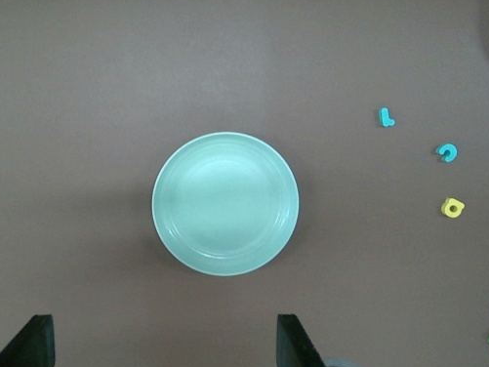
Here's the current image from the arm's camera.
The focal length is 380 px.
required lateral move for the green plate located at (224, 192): right
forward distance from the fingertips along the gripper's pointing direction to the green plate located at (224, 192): 36.8 cm
